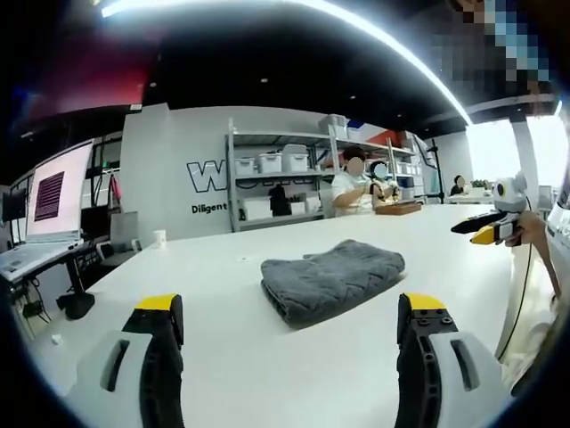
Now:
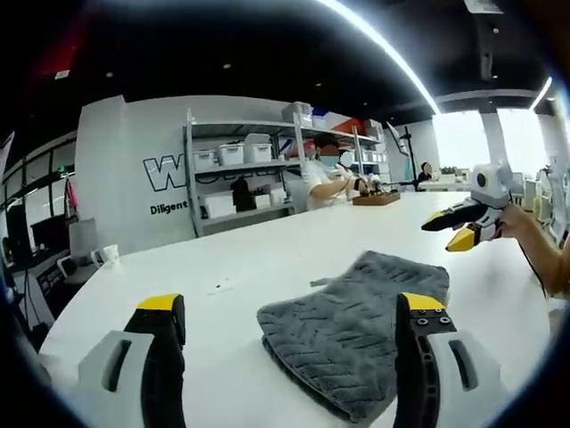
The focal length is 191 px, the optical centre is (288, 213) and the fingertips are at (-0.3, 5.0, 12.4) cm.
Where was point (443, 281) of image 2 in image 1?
[393, 261]
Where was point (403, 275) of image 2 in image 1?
[366, 255]
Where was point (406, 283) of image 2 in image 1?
[366, 261]
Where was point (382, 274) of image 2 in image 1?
[353, 253]
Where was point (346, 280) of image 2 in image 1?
[326, 255]
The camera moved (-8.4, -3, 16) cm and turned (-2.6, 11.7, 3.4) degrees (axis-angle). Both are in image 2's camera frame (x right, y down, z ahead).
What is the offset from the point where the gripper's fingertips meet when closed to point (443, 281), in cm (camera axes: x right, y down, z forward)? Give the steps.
Same point in image 1: (393, 261)
Lens distortion: too large to triangulate
Estimated depth: about 19.2 cm
Right of the camera: about 22.0 cm
Down from the camera: about 9.7 cm
From the fingertips = (right, down, depth) - fingertips = (22.0, 9.7, 19.2) - (-0.3, 5.0, 12.4) = (22.3, 4.7, 6.8) cm
If I closed now, would that point be between the fingertips? no
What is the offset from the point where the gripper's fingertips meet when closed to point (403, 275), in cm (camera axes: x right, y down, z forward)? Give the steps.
Same point in image 1: (366, 255)
Lens distortion: too large to triangulate
Estimated depth: about 23.4 cm
Right of the camera: about 17.0 cm
Down from the camera: about 9.3 cm
From the fingertips = (right, down, depth) - fingertips = (17.0, 9.3, 23.4) - (-0.3, 5.0, 12.4) = (17.3, 4.3, 11.0) cm
If I closed now, would that point be between the fingertips? no
